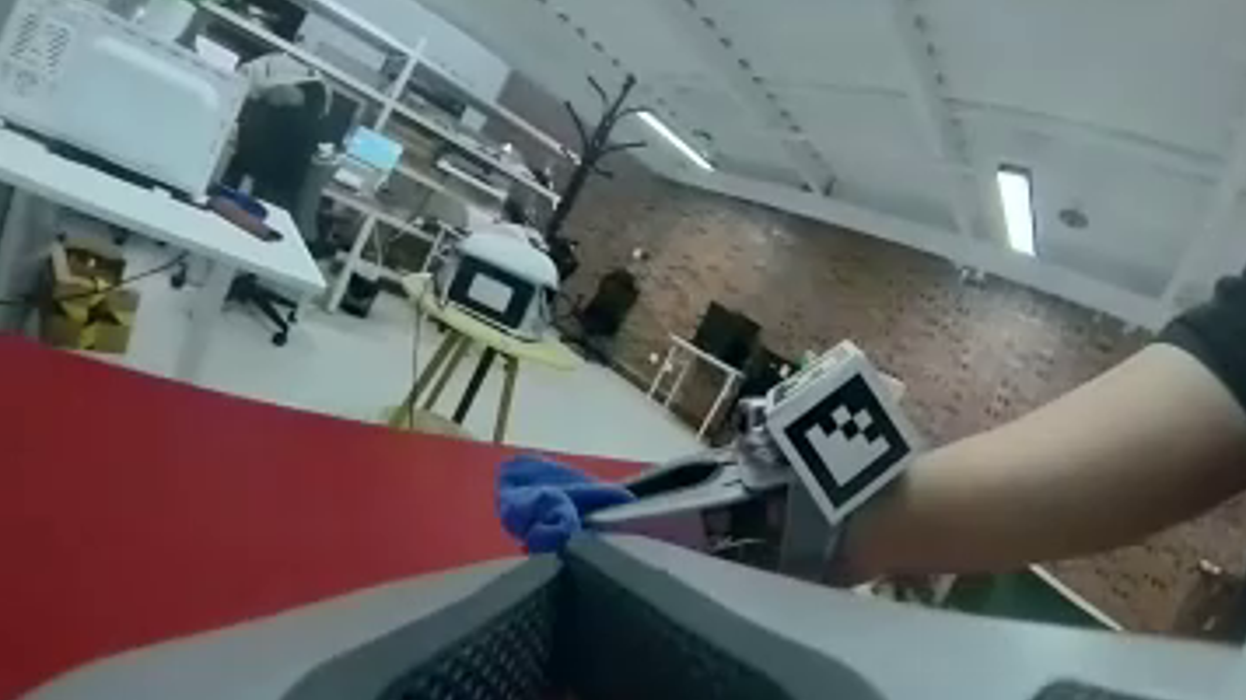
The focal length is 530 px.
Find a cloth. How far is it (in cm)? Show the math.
Location: (544, 502)
Edges: (498, 505), (610, 505)
Size in pixels = 610 − 498 = 112 px
Real size ≈ 6.7 cm
Distance from the camera = focal length × real size / size in pixels = 530 × 6.7 / 112 = 31.7 cm
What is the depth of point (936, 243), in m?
4.23
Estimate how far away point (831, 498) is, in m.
0.25
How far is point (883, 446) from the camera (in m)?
0.25
